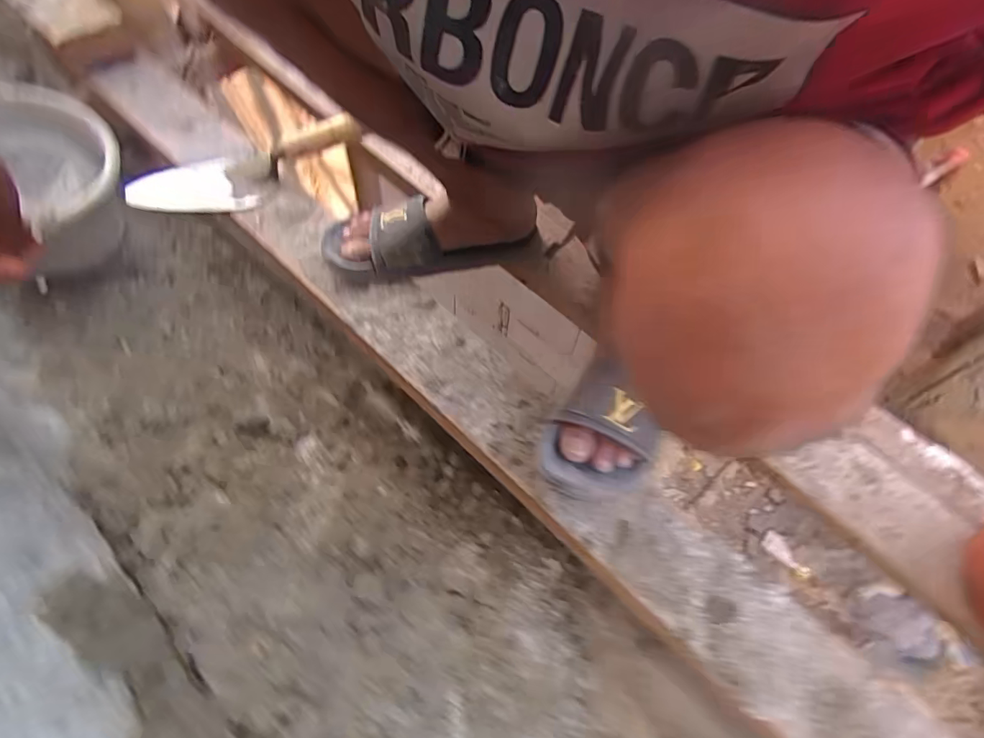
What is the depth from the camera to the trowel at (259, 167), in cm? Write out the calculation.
Edges: (126, 205), (365, 130)
Physical size across the line of sight: about 33.4 cm
Apparent size = sqrt((365 - 126)^2 + (205 - 130)^2) = 250 px
Focal length: about 490 px
Depth = focal length * physical size / apparent size = 490 * 33.4 / 250 = 65.5 cm
